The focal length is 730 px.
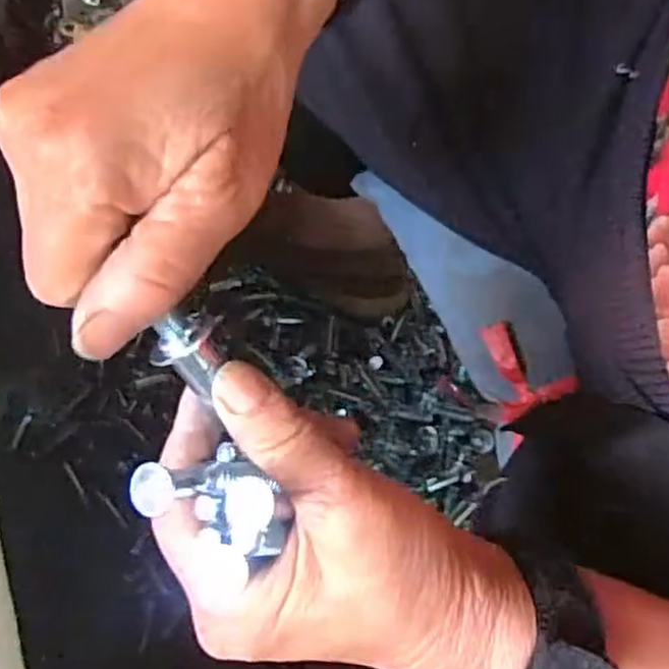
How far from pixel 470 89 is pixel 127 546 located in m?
0.524

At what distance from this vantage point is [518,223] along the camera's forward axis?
0.384m

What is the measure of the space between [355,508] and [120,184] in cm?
10.4

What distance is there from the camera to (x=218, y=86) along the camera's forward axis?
0.579 feet

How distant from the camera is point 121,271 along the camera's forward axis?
0.179 m

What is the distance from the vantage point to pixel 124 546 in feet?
2.241

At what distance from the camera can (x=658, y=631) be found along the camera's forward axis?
9.35 inches

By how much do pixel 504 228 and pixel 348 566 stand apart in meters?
0.241

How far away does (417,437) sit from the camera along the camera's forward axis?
676 mm

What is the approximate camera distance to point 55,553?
0.659 m

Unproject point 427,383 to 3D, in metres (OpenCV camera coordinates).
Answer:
(0.083, 0.043, 0.686)

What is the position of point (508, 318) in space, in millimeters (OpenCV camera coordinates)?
(98, -11, 423)

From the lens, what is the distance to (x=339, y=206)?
0.612 meters

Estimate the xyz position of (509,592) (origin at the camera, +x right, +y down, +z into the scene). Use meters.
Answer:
(0.051, 0.076, 0.225)

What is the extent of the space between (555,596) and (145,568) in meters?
0.536

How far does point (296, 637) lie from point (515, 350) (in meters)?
0.251

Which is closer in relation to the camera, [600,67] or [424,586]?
[424,586]

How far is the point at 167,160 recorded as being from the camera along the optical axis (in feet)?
0.569

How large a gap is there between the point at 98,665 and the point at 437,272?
48.0cm
